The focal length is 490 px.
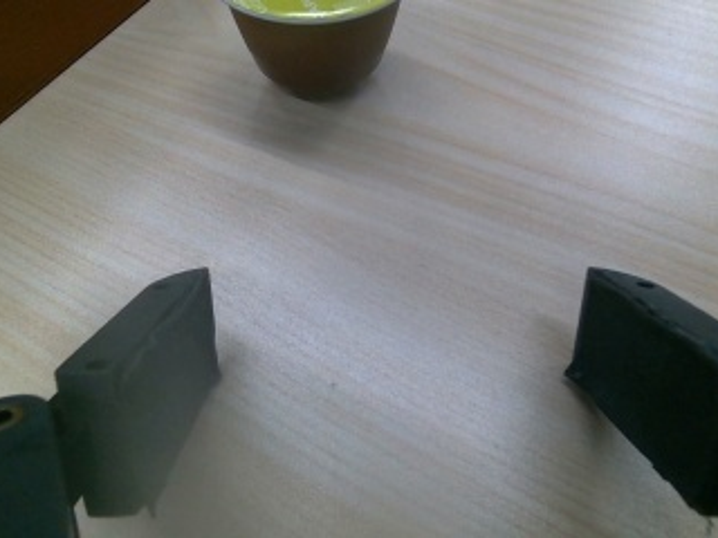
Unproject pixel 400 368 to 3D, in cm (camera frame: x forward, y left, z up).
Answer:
(10.6, -0.9, -2.2)

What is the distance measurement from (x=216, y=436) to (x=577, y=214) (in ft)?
0.334

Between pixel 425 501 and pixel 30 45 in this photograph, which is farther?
pixel 30 45

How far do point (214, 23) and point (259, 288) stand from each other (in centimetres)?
10.1

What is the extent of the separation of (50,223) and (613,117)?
0.157m

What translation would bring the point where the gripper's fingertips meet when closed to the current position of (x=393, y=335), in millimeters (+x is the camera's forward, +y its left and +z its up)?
(-2, 0, -8)

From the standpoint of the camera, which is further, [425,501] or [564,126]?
[564,126]

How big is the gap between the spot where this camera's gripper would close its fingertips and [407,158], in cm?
4.3

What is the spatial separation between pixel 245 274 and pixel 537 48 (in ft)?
0.385

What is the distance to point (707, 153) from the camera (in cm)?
13.5

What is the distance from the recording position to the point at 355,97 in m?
0.145

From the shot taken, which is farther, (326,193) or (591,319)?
(326,193)

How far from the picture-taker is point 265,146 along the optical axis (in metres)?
0.136

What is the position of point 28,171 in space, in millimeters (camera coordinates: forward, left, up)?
(131, 90, 27)

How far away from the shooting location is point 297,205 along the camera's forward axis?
0.416 feet

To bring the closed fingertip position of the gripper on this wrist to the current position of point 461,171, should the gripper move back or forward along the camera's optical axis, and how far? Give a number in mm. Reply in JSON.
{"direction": "forward", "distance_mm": 20}

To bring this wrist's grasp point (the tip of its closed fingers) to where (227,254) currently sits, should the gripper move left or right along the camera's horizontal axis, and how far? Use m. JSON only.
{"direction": "left", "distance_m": 0.040}

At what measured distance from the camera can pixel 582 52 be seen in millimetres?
155

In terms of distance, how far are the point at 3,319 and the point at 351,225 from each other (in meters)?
0.084

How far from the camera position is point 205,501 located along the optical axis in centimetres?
9.3

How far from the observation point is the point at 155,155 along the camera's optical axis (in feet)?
0.441

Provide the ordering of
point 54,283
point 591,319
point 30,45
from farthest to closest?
1. point 30,45
2. point 54,283
3. point 591,319

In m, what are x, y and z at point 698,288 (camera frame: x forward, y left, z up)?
(0.116, -0.081, -0.005)

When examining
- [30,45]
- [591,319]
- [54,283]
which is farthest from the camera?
[30,45]

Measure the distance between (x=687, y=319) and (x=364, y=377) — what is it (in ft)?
0.197

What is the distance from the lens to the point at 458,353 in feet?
0.355

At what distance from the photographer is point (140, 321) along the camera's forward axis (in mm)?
67
